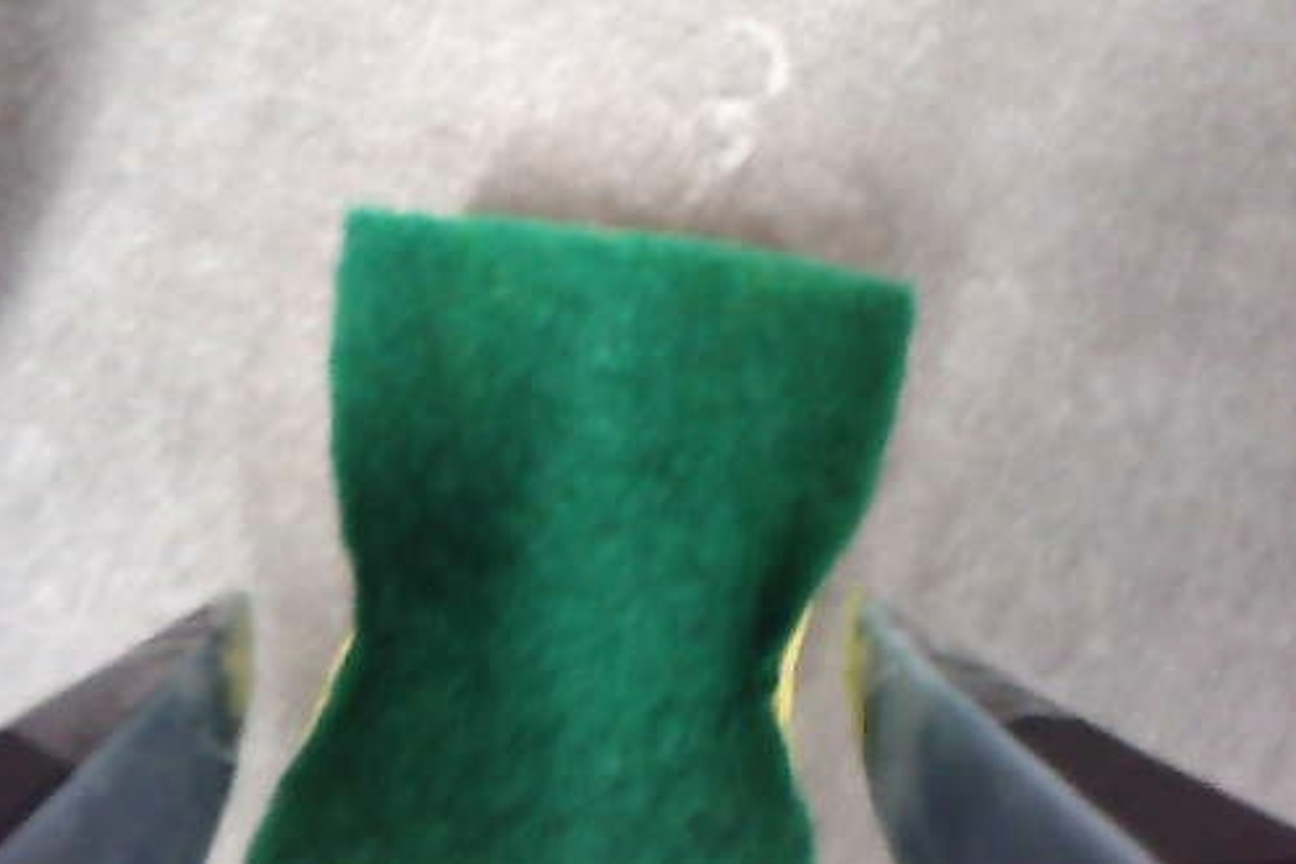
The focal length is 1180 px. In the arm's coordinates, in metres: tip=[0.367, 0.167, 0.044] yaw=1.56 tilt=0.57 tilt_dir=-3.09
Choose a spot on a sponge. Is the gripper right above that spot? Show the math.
Sponge: pixel (611, 438)
Where the gripper would land: (551, 622)
Offset right in the image ≈ 0.007 m
Offset up in the image ≈ 0.020 m
Image right, in the arm's axes = (cos(yaw), sin(yaw)) = (cos(1.56), sin(1.56)) = (0.011, 1.000)
Image up, in the arm's axes = (-sin(yaw), cos(yaw)) = (-1.000, 0.011)
Move = offset right × image right + offset up × image up = 0.007 × (0.011, 1.000) + 0.020 × (-1.000, 0.011) = (-0.020, 0.007) m
Target = tip + move = (0.367, 0.167) + (-0.020, 0.007) = (0.347, 0.174) m
Distance to move = √((-0.020)² + 0.007²) = 0.021 m
Lined up (within 0.02 m)? 0.021 ≥ 0.02, so no
